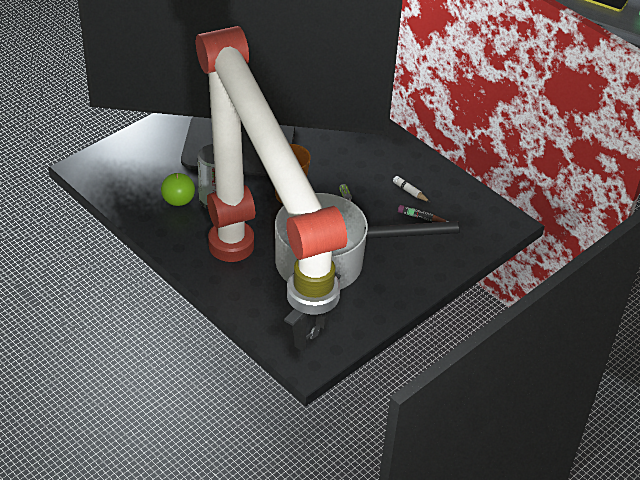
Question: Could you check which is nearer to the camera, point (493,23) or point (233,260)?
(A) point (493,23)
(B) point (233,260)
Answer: B

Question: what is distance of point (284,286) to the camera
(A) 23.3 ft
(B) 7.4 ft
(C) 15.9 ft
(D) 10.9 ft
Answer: B

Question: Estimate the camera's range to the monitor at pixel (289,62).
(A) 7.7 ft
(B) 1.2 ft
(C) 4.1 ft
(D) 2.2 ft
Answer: A

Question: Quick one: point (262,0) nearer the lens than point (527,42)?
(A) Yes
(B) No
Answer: A

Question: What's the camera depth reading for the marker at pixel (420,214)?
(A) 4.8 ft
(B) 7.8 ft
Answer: B

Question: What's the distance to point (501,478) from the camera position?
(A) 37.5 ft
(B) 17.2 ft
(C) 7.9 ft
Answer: C

